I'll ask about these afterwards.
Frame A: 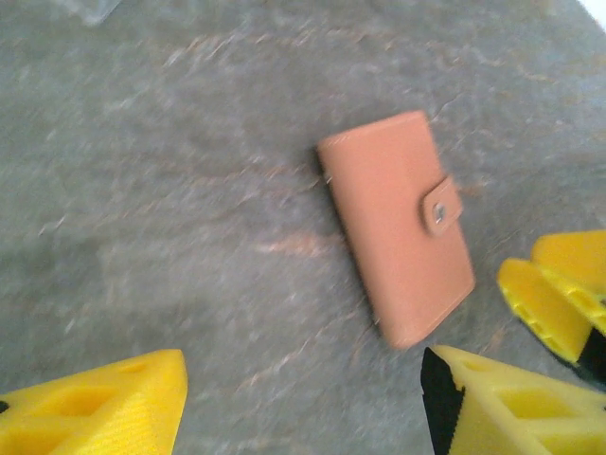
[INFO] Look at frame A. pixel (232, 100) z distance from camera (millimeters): 157
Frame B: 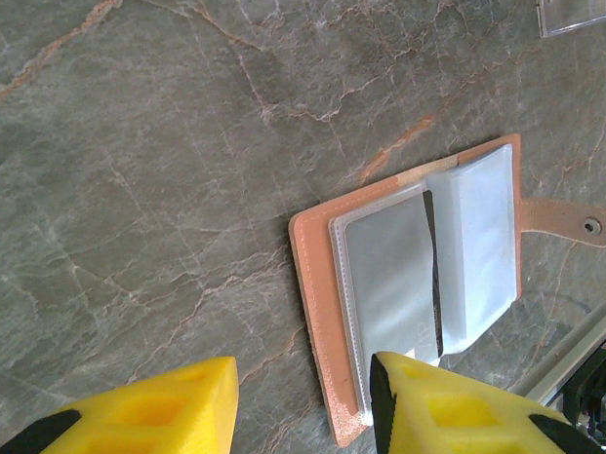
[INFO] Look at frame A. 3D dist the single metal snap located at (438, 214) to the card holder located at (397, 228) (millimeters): 29
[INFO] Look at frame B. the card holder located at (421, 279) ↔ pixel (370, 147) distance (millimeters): 62
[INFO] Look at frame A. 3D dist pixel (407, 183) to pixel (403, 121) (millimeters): 31
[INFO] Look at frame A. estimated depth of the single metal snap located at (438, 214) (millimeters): 189
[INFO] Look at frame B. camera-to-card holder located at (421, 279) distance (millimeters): 170
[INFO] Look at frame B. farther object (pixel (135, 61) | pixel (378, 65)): pixel (378, 65)
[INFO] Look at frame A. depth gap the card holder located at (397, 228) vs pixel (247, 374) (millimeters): 25
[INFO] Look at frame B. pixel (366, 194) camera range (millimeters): 154
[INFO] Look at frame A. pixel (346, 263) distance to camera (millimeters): 183
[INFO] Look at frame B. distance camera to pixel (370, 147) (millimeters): 158
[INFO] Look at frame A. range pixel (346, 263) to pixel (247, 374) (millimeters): 70
